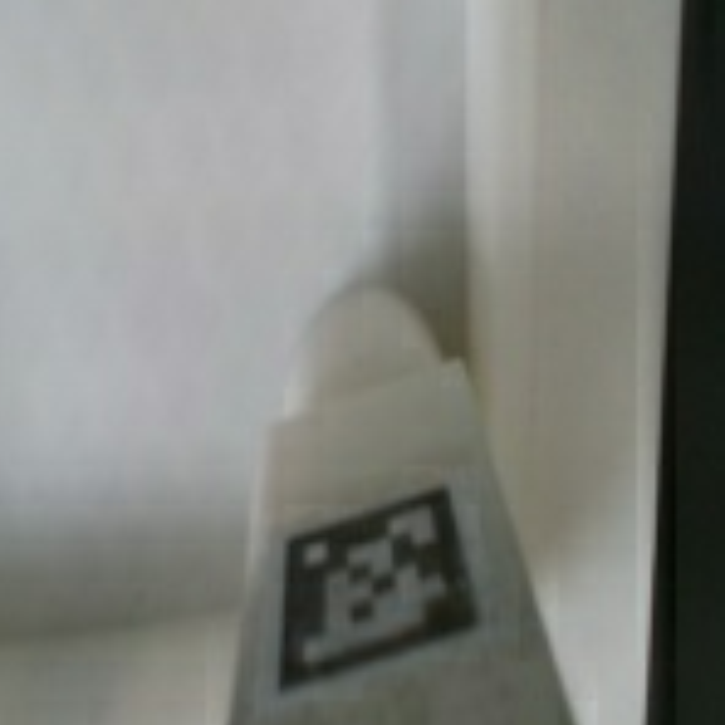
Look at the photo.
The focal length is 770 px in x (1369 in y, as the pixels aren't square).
Operator: Is it the panel near 12,271 or the leg near 394,614 that's closer to the camera? Use a full sentence.
Robot: The nearer to the camera, of the panel near 12,271 and the leg near 394,614, is the leg.
Operator: Need depth of pixel 536,291 from the camera. [cm] Use a full sentence.
Robot: The distance from the camera to pixel 536,291 comes out to 11.7 cm.
Operator: Pick the nearer of pixel 546,266 and pixel 85,663. Use a full sentence.
Robot: Of pixel 546,266 and pixel 85,663, the lower depth value goes to pixel 546,266.
Operator: What's the z-distance of pixel 453,702 from the camera in cm? Use a full sentence.
Robot: The camera sees pixel 453,702 at a depth of 6.8 cm.
